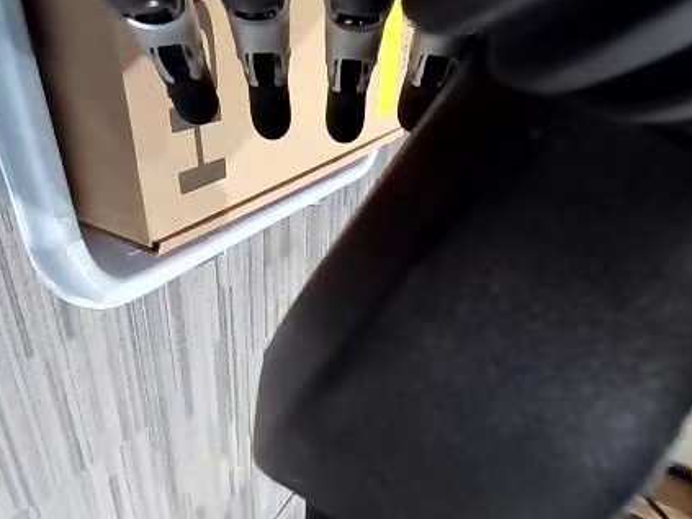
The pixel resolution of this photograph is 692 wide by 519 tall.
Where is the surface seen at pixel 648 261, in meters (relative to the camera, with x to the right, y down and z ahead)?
(0.049, 0.000, 0.086)

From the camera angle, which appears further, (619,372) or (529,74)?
(619,372)

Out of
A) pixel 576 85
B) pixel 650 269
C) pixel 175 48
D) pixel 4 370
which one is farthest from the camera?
pixel 4 370

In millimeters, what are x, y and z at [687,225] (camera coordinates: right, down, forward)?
(56, -6, 88)

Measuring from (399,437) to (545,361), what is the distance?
3.0 centimetres

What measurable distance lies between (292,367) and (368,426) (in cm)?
2.0

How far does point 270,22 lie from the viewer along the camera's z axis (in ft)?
0.442

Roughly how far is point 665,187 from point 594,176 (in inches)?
0.42

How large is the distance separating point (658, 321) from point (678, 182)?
0.073ft

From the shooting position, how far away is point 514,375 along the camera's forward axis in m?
0.090

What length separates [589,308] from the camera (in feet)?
0.288

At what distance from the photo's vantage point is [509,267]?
3.55 inches

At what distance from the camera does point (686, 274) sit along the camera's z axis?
0.280ft

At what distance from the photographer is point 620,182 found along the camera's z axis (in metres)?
0.086

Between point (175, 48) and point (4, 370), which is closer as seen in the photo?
point (175, 48)

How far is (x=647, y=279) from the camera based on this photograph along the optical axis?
8.6 cm

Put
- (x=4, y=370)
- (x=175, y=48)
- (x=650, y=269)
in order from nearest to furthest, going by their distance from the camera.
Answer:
(x=650, y=269) → (x=175, y=48) → (x=4, y=370)

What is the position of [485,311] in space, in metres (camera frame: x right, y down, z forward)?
(0.024, 0.009, 0.091)

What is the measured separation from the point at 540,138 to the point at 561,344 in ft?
0.114

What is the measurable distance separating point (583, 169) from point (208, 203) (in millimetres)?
281

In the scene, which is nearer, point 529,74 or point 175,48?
point 529,74

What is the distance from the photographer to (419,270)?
9.3 centimetres

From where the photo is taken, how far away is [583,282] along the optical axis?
0.288ft
